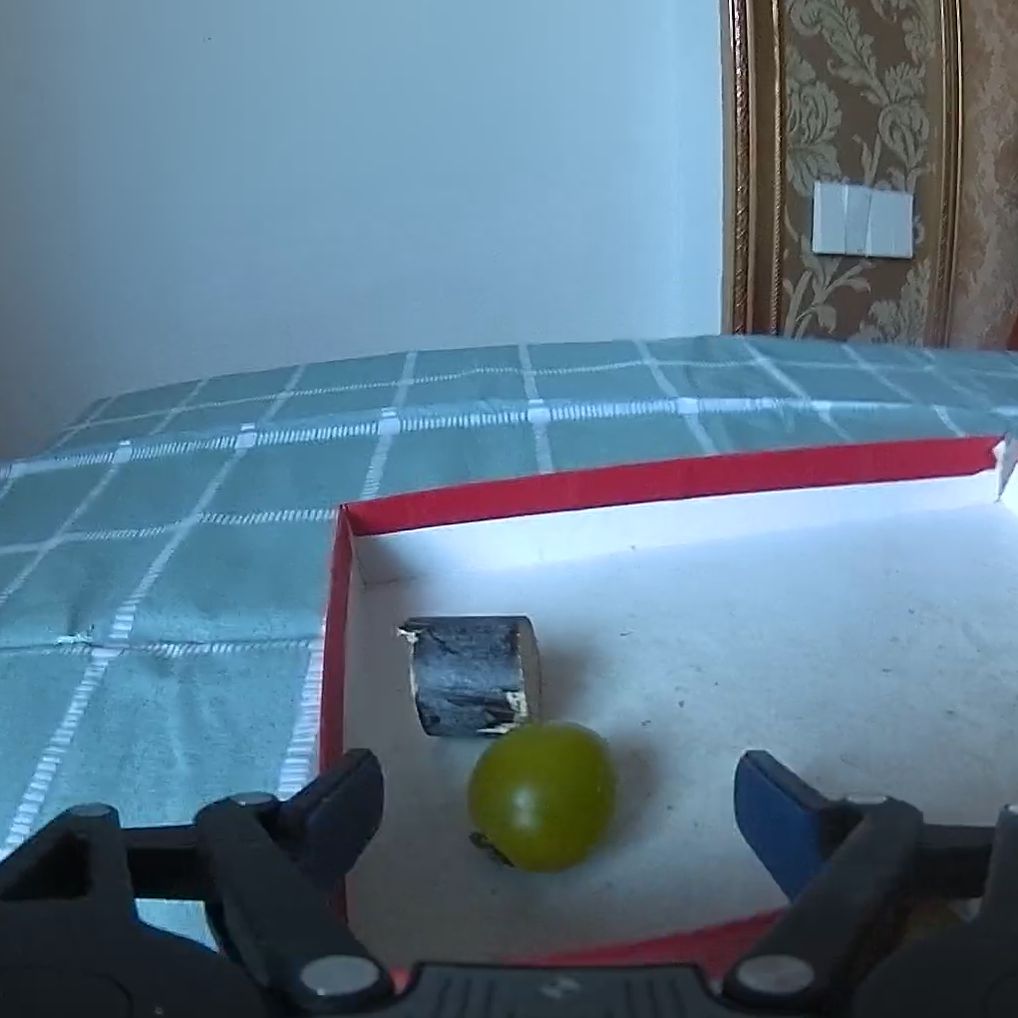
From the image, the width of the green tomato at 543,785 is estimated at 3.3 centimeters.
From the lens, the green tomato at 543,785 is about 15.9 centimeters away.
